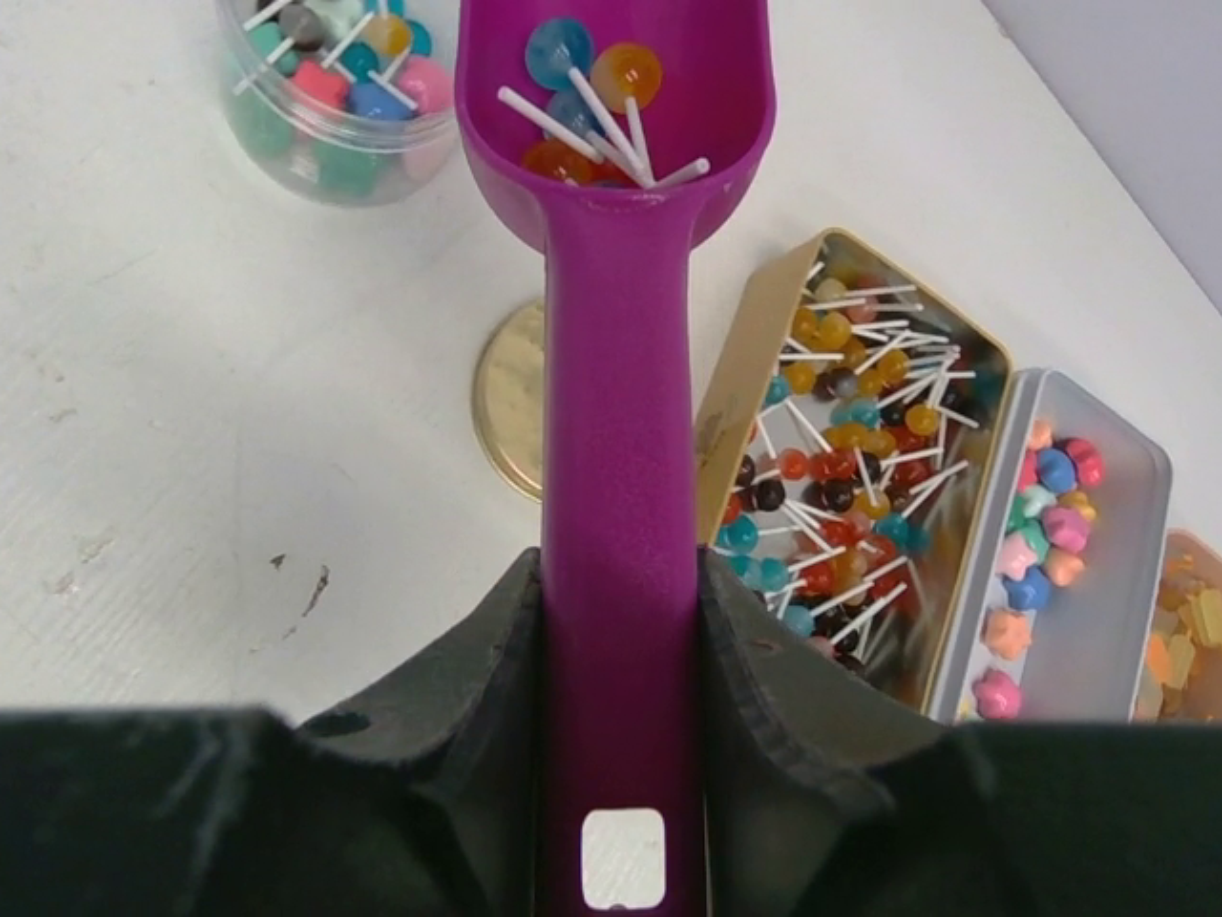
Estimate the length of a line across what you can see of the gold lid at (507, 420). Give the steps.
Real span ≈ 6.1 cm
Edge pixels: (507, 318), (507, 480)
Apparent span = 480 − 318 = 162 px
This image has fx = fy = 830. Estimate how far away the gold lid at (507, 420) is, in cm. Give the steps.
Depth = focal length × real span ÷ apparent span = 830 × 6.1 ÷ 162 = 31.3 cm
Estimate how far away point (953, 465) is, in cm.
37.6
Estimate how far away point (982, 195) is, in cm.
44.5
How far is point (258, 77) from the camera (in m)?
0.27
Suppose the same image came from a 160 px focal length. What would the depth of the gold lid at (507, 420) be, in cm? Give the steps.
Depth = focal length × real span ÷ apparent span = 160 × 6.1 ÷ 162 = 6.0 cm
